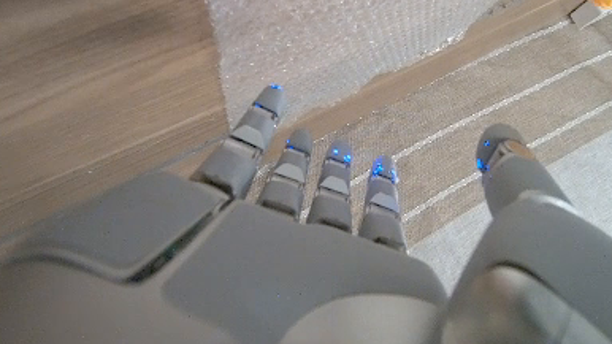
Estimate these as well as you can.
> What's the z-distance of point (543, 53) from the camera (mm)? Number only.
757
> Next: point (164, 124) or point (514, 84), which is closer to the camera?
point (164, 124)
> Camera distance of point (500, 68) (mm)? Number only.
747
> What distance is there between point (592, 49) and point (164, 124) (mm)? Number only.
976
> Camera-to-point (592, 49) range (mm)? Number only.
763
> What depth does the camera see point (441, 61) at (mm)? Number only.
598
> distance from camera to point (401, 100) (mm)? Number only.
730
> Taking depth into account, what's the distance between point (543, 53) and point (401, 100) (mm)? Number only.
387
